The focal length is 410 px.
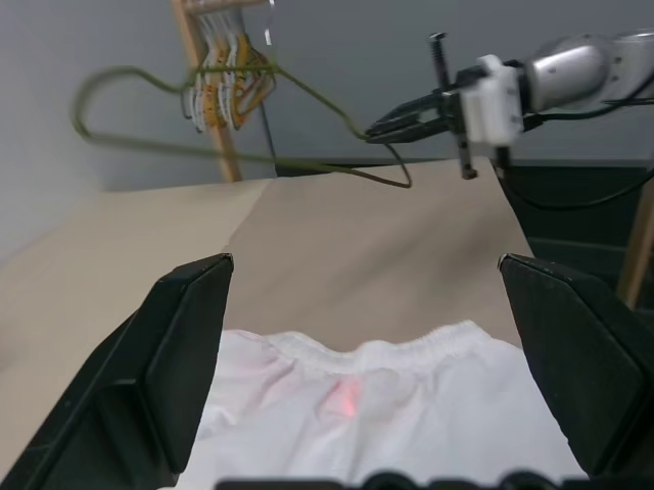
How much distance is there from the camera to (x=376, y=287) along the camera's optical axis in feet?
1.451

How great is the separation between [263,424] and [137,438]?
0.238 metres

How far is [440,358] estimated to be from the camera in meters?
0.293

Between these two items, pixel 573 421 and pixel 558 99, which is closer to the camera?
pixel 573 421

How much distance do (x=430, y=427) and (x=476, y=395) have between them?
3.7 centimetres

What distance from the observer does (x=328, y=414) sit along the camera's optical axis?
0.280 metres

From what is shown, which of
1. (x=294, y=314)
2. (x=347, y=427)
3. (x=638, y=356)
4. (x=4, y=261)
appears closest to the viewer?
(x=638, y=356)

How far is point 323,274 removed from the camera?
481 millimetres

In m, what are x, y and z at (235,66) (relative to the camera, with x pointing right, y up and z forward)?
(-0.156, 0.310, 0.687)

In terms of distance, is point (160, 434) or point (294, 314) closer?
point (160, 434)

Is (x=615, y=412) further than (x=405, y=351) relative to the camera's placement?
No

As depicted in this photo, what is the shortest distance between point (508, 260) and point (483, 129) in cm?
23.8

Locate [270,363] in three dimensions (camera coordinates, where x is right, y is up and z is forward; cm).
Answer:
(-4.6, -9.7, 33.2)

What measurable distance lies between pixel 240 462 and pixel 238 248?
1.144 feet

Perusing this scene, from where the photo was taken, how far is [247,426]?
11.12 inches

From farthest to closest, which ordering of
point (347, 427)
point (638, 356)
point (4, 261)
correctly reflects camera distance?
point (4, 261) > point (347, 427) > point (638, 356)

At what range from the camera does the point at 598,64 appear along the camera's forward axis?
1.014 ft

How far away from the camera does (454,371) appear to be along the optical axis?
0.911 ft

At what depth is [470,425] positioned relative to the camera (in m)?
0.252

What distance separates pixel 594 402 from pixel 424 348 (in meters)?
0.244

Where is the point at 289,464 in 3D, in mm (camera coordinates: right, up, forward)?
(-23, -140, 255)

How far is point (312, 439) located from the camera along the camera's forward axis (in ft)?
0.871

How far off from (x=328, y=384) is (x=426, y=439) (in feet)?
0.271
